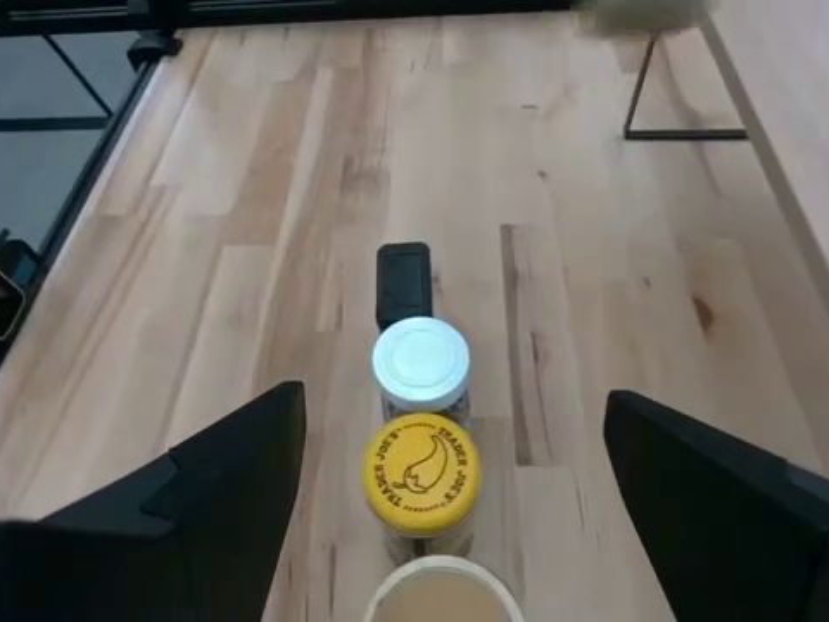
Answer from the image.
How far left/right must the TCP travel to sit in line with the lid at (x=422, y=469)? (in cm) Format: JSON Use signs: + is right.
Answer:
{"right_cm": -0.4}
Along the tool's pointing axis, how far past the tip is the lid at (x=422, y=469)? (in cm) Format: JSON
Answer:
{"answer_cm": 9.2}
